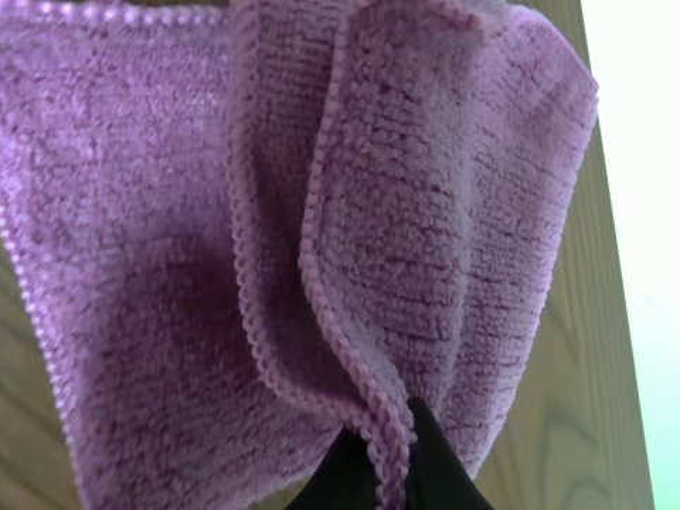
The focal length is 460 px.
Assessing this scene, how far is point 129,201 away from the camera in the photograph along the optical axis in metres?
0.112

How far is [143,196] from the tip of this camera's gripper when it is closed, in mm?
75

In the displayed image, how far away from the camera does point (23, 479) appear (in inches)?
4.93

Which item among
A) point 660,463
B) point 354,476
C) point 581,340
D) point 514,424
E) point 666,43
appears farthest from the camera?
point 660,463

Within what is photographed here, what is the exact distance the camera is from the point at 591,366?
11.79 inches

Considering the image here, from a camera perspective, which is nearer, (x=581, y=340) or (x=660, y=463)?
(x=581, y=340)

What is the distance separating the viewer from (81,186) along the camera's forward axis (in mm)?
107

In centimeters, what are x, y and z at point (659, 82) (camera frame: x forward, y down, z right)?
(22.6, -9.1, 16.9)

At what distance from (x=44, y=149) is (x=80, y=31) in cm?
2.5

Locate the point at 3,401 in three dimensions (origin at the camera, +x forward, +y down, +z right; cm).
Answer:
(11.9, 3.5, -8.1)

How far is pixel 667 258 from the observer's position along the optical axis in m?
0.287

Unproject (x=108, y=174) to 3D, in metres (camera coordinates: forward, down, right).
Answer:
(0.109, -0.018, -0.052)

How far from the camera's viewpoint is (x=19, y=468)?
124 mm

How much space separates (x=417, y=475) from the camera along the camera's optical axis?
0.203ft

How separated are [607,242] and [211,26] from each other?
0.846ft

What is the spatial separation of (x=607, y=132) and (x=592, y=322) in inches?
4.77

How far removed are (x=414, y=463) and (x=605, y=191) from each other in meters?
0.251

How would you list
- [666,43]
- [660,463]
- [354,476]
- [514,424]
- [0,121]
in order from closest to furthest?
[354,476], [0,121], [666,43], [514,424], [660,463]

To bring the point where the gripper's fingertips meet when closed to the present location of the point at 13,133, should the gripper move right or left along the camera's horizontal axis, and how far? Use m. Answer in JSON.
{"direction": "left", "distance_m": 0.075}

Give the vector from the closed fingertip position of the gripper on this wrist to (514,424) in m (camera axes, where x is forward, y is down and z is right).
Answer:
(0.162, 0.064, 0.093)

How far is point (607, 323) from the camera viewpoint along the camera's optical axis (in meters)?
0.298

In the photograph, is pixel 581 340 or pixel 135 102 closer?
pixel 135 102

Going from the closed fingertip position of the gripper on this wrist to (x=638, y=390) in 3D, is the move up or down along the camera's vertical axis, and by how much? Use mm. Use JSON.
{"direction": "down", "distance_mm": 85}

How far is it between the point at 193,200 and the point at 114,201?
17 mm

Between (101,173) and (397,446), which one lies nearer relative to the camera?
(397,446)

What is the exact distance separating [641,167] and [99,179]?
28.1 cm

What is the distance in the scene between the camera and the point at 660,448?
420 millimetres
